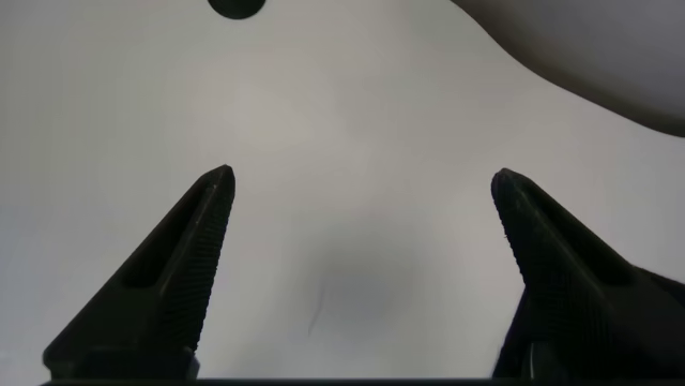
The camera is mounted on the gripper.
Question: I want to know how far the surface at x=474, y=172 is from the surface at x=396, y=340. Measure in millimetres. Return JSON.
Answer: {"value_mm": 197}

Question: How far from the surface at x=423, y=333 is the surface at x=262, y=233 in millimetres? Return JSON.
Answer: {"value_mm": 203}

Question: How far is the surface at x=319, y=249 from me, looking through this camera in millimetres? Return JSON.
Answer: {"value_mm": 352}

Question: How far from the surface at x=304, y=354 is the surface at x=412, y=238 in millimetres? Return JSON.
Answer: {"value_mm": 164}

